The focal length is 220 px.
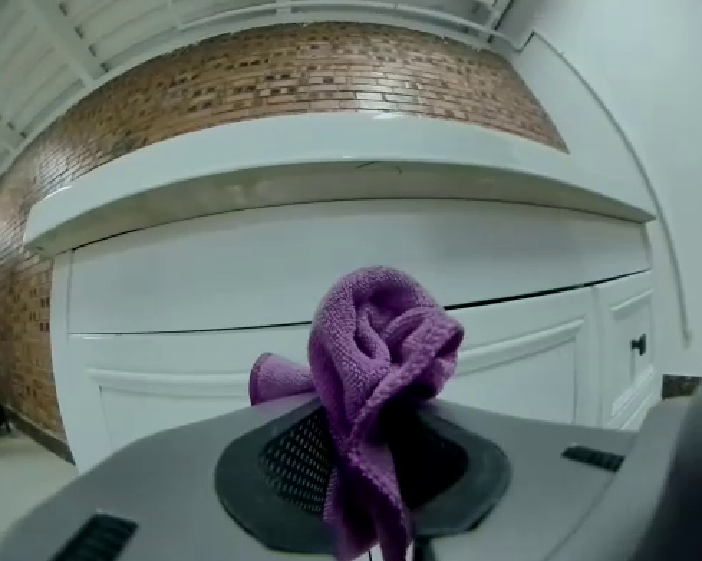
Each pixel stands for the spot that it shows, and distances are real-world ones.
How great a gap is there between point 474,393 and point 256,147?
0.241 meters

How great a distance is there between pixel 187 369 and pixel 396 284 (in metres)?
0.161

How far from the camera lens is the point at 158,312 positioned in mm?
138

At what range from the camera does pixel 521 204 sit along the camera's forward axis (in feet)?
0.598

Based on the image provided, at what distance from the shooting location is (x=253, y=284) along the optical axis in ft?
0.485

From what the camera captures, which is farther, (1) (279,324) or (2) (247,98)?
(2) (247,98)

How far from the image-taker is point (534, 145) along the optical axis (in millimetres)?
151

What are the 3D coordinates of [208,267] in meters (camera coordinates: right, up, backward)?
(-0.107, 0.010, -0.147)

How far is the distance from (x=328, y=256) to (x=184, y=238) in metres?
0.119

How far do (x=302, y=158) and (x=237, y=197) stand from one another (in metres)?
0.057

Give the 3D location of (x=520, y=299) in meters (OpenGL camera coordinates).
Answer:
(0.151, -0.016, -0.163)

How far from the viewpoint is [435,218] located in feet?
0.553

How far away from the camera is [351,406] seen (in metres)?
0.080

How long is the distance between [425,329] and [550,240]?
0.208m

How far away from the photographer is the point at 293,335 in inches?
5.71

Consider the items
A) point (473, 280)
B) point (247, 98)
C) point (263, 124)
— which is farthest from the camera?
point (247, 98)

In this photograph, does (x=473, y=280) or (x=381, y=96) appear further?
(x=381, y=96)

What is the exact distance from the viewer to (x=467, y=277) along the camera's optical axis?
161 mm

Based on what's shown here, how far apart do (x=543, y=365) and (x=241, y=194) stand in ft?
0.976

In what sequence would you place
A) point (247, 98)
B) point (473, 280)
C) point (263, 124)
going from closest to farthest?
point (263, 124), point (473, 280), point (247, 98)

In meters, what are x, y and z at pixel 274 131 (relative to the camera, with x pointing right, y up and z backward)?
(-0.050, 0.099, -0.124)

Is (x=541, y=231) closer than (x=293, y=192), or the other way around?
(x=293, y=192)

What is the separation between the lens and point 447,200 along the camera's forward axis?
0.173 meters
